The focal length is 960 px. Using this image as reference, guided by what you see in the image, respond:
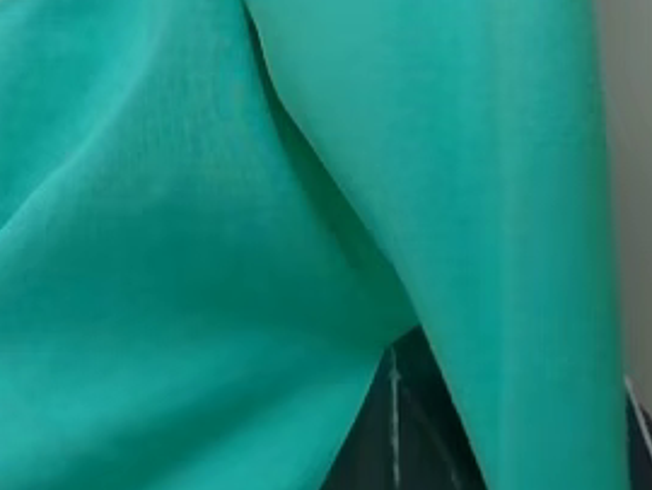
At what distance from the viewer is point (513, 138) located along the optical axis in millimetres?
68

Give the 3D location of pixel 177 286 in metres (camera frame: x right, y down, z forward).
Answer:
(-0.016, 0.004, 0.103)

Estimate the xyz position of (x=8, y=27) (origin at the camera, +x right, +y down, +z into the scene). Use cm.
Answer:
(-4.8, -3.3, 14.7)

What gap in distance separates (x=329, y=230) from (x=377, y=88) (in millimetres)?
19

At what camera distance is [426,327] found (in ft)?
0.241

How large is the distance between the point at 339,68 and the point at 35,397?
0.051 m

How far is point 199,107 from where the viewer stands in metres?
0.103

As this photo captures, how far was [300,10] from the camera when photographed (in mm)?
94

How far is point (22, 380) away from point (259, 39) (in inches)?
1.86

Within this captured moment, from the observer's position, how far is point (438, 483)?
0.066 m

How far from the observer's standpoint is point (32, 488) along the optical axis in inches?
3.98

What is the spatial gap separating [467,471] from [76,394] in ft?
0.174

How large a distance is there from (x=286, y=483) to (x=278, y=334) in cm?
1.6

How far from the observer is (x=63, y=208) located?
10.9cm

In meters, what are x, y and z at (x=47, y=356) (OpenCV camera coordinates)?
(-0.032, 0.013, 0.109)

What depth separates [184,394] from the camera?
100 millimetres

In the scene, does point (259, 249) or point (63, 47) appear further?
point (63, 47)

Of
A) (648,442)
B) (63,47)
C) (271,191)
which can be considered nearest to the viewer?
(648,442)

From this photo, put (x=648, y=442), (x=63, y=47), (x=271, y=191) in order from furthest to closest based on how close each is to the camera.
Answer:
(x=63, y=47), (x=271, y=191), (x=648, y=442)

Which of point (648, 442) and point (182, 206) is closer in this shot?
point (648, 442)

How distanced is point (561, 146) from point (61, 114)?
3.47 inches

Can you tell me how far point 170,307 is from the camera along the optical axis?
0.104 meters
